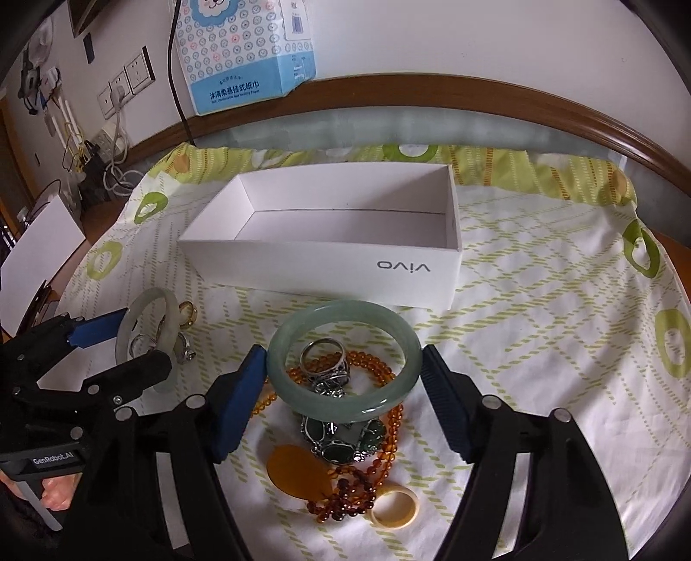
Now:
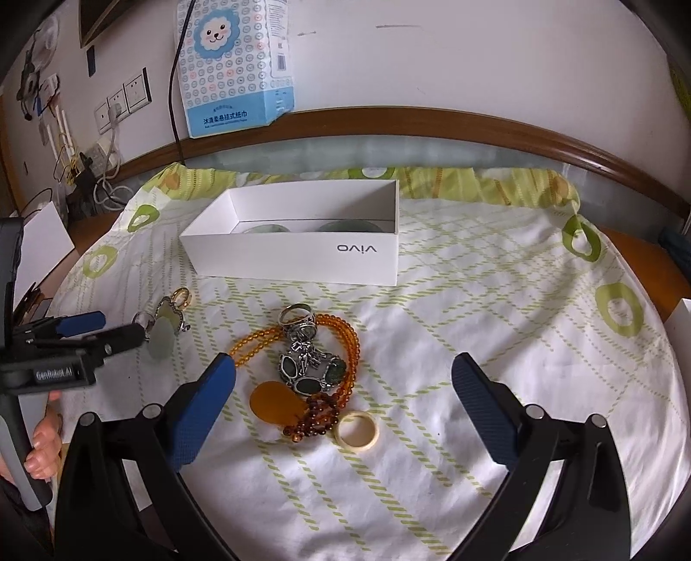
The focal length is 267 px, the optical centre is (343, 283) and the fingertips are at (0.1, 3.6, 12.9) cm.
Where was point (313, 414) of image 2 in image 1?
[344, 495]
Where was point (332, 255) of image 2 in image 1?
[371, 272]
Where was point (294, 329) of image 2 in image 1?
[321, 380]
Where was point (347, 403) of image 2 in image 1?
[385, 479]
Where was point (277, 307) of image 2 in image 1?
[299, 336]
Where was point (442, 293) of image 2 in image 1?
[505, 323]
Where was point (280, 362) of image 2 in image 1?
[303, 422]
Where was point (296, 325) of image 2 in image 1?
[323, 376]
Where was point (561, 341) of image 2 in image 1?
[623, 390]
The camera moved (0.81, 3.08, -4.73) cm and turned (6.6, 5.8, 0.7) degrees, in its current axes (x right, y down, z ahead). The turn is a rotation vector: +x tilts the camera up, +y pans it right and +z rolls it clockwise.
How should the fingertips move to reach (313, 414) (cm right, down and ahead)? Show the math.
Match in image 1: (344, 495)
Lens distortion: too large to triangulate
Depth by eye ≈ 11.6 cm
Right of the camera ≈ -1.5 cm
Down from the camera ≈ 6.3 cm
Offset = (right, down, depth) - fingertips = (-1.5, 6.3, 11.6) - (0.1, 3.6, 12.9) = (-1.6, 2.7, -1.3) cm
Is that point where the fingertips would close? no
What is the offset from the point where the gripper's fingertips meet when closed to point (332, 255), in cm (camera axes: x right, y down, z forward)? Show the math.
Match in image 1: (371, 272)
Lens distortion: small
With the camera's turn undone = (371, 272) rotated by (-6.6, -5.8, -0.7) degrees = (344, 303)
Disparity in y = 303 - 255 = 48 px
Pixels from centre = 303 - 283 = 20 px
Depth = (focal length · move down - pixels from centre · move ahead) / disparity = (267 · 3.08 - 20 · (-4.73)) / 48 = (822.36 - (-94.6)) / 48 = 916.96 / 48 = 19.1 cm
Right of the camera = (x - centre x) · depth / focal length = (332 - 343) · 19.1 / 267 = -0.8 cm
Down from the camera = (y - centre y) · depth / focal length = (255 - 283) · 19.1 / 267 = -2.0 cm
Offset = (right, down, depth) - fingertips = (-0.8, -2.0, 19.1) - (0.1, 3.6, 12.9) = (-0.9, -5.6, 6.2) cm
Is that point where the fingertips would close? no
